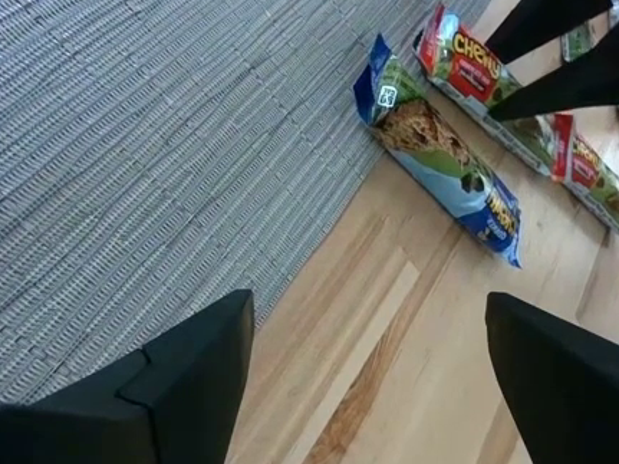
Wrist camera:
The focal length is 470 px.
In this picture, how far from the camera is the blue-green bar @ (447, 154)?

19.9 centimetres.

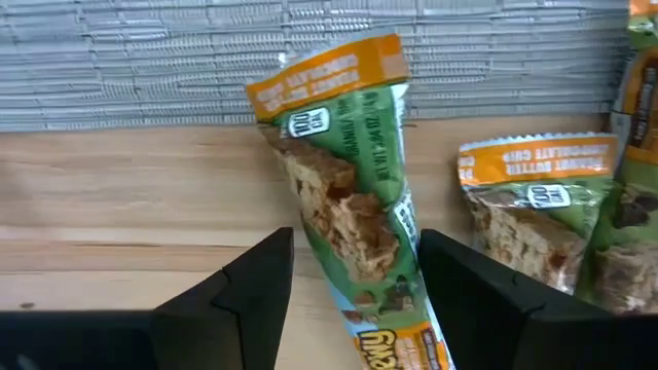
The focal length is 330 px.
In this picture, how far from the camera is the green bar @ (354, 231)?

9.0 centimetres.

